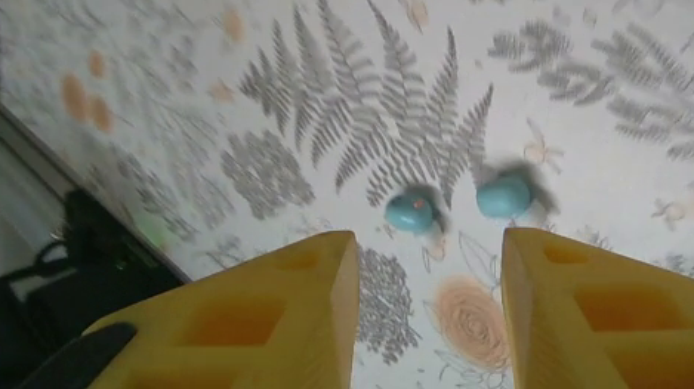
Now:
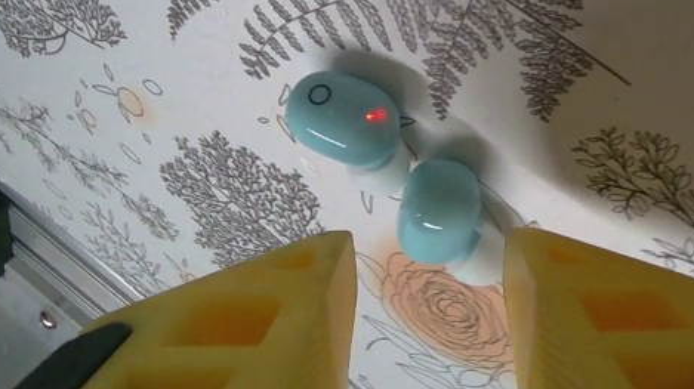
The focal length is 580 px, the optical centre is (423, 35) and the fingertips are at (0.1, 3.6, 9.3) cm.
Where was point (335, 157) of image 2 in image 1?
[405, 226]
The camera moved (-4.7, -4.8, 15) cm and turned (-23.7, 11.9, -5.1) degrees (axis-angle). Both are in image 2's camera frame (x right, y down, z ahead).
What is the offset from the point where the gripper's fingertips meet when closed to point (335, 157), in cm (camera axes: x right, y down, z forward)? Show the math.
In image 1: (405, 226)
Lens distortion: small
Without the rotation = (405, 226) rotated by (23.7, -11.9, 5.1) degrees = (278, -27)
Shift in y = -27 − 157 = -184 px
Pixels from centre = -27 − 35 = -62 px
Depth = (focal length × move down − pixels from centre × move ahead) ÷ shift = (580 × (-4.8) − (-62) × 15) ÷ (-184) = (-2784 − (-930)) ÷ (-184) = -1854 ÷ (-184) = 10.1 cm
Right of the camera = (x − centre x) × depth ÷ focal length = (335 − 423) × 10.1 ÷ 580 = -1.5 cm
Down from the camera = (y − centre y) × depth ÷ focal length = (157 − 35) × 10.1 ÷ 580 = 2.1 cm
From the fingertips = (right, down, depth) − fingertips = (-1.5, 2.1, 10.1) − (0.1, 3.6, 9.3) = (-1.6, -1.5, 0.8) cm
Would closing now pinch that exact spot? maybe
